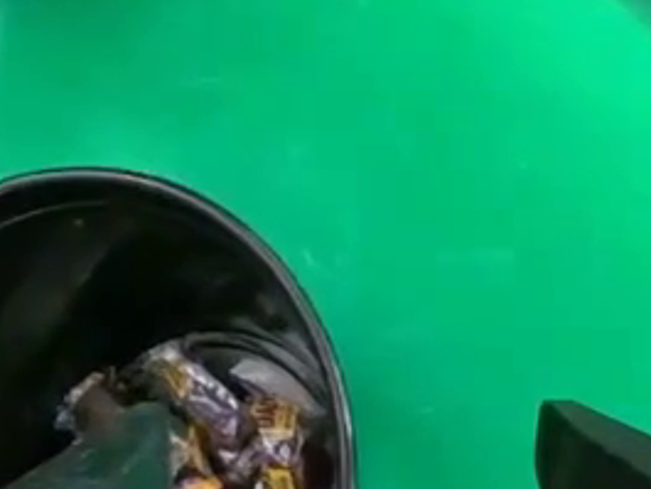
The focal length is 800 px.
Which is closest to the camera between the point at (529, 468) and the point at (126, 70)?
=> point at (529, 468)
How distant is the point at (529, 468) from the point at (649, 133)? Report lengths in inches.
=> 4.9
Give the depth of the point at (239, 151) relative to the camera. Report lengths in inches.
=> 12.7
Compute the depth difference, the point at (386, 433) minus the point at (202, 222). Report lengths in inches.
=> 3.5
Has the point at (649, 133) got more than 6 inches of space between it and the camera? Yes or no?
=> Yes.
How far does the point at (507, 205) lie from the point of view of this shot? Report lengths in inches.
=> 11.5
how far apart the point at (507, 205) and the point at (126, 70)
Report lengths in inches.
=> 6.7
